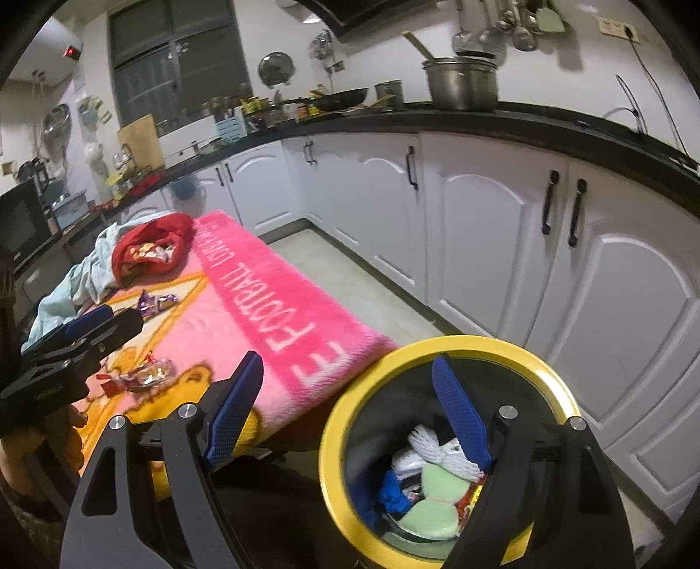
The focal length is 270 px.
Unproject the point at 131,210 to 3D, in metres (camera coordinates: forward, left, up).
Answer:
(1.193, 1.325, 0.470)

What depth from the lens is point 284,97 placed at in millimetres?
1760

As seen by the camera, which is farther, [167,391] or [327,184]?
[327,184]

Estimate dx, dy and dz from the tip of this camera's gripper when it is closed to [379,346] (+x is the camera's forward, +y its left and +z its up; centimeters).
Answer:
(15.9, -3.3, -2.8)

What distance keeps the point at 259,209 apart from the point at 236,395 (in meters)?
1.750

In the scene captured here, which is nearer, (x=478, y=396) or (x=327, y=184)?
(x=478, y=396)

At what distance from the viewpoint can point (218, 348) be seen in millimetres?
293

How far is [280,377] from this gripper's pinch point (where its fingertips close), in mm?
145

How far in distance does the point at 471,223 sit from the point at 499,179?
148 mm

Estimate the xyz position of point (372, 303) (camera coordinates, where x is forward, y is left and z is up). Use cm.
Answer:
(116.6, -10.6, -6.9)

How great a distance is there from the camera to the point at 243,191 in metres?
1.530

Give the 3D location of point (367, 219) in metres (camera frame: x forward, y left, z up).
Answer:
(1.047, -0.080, 0.273)

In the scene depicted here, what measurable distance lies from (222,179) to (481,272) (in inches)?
59.16

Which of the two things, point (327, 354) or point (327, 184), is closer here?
point (327, 354)

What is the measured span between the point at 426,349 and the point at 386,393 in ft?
0.230

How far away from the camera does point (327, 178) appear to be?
3.928 ft

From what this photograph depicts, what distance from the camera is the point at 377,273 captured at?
1.321 metres

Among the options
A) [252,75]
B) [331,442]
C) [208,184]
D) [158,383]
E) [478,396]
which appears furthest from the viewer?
[252,75]

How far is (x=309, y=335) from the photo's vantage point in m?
0.288

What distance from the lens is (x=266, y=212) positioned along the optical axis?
1.693 m

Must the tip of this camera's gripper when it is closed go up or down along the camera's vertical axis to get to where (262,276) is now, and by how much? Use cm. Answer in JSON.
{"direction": "up", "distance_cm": 5.4}

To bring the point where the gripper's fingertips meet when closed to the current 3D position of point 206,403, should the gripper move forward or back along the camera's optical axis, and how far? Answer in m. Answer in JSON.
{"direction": "back", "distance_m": 0.049}

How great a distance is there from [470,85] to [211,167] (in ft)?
4.742

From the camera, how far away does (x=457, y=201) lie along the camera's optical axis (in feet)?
1.924

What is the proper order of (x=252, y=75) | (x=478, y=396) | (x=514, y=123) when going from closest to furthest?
(x=478, y=396)
(x=514, y=123)
(x=252, y=75)

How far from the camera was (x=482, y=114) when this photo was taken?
1.299ft

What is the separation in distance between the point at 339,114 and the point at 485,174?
2.563 ft
